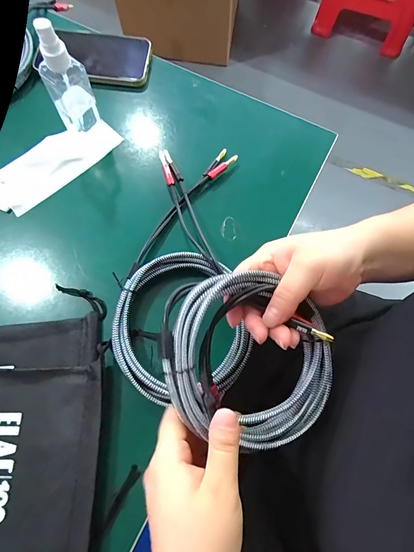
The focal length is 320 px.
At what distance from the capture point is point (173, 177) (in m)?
0.367

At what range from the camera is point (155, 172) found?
1.243 ft

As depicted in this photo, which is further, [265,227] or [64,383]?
[265,227]

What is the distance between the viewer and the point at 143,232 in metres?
0.364

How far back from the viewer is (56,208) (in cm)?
37.5

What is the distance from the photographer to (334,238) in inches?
10.76

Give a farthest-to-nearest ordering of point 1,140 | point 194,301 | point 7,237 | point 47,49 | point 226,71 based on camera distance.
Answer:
point 226,71, point 1,140, point 7,237, point 47,49, point 194,301

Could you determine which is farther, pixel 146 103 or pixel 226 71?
pixel 226 71

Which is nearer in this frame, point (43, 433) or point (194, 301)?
point (194, 301)

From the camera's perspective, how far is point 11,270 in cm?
35.2

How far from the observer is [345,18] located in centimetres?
137.8

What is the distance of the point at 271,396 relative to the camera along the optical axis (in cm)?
42.3

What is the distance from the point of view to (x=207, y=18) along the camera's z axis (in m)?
1.192

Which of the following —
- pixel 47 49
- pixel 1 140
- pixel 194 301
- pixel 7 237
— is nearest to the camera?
pixel 194 301

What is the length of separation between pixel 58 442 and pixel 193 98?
426mm

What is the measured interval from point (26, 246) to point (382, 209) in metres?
1.190

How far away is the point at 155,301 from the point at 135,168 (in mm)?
166

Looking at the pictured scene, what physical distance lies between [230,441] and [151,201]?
0.882 feet

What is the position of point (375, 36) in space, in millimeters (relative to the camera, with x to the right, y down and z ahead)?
(787, -1118, 1482)

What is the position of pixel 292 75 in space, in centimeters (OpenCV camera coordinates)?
(35.9, -83.9, 133.0)

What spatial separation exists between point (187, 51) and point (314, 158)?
120.2 centimetres

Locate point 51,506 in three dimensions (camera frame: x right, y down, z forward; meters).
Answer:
(-0.136, 0.201, 0.277)

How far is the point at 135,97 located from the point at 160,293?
266mm
